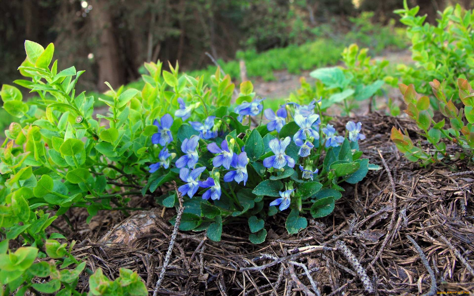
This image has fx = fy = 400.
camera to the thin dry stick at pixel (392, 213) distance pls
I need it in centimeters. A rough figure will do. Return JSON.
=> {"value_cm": 28}
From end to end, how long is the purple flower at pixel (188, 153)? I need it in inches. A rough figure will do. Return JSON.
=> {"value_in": 1}
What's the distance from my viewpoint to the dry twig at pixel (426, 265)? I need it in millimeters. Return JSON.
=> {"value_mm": 241}
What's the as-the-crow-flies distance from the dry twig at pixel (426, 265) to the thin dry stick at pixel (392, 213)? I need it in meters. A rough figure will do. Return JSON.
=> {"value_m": 0.05}
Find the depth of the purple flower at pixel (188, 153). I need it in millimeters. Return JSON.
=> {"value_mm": 289}
